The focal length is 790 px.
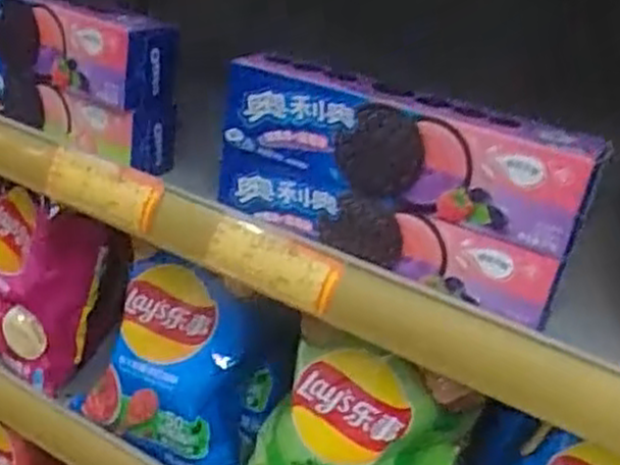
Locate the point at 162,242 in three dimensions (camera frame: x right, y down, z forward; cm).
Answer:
(-9.6, 0.6, 51.0)

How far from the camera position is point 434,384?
516 millimetres

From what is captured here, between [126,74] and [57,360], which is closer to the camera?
[126,74]

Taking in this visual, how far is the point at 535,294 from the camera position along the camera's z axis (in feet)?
1.39

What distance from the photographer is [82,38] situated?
19.62 inches

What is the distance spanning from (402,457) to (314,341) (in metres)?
0.10

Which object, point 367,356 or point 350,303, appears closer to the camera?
point 350,303

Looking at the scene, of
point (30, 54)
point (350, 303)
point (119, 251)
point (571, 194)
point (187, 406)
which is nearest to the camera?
point (571, 194)

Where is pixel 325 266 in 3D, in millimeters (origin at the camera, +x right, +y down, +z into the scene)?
(9, 20, 462)

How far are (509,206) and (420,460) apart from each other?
215 millimetres

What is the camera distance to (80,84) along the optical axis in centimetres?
52.4

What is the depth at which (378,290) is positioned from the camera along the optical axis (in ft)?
1.49

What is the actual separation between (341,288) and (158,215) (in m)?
0.13

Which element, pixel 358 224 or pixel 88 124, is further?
pixel 88 124

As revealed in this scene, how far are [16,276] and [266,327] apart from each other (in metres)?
0.23

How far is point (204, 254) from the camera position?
496mm

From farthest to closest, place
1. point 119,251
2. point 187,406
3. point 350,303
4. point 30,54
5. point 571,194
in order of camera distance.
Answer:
1. point 119,251
2. point 187,406
3. point 30,54
4. point 350,303
5. point 571,194

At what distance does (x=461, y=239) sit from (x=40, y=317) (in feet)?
1.33

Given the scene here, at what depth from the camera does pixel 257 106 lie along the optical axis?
460 mm

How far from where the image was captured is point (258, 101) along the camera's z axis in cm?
45.8

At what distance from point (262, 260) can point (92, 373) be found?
0.33 metres

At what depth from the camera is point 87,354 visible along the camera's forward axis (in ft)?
2.39

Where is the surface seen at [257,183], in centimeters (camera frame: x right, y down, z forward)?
(-3.2, -3.0, 48.4)
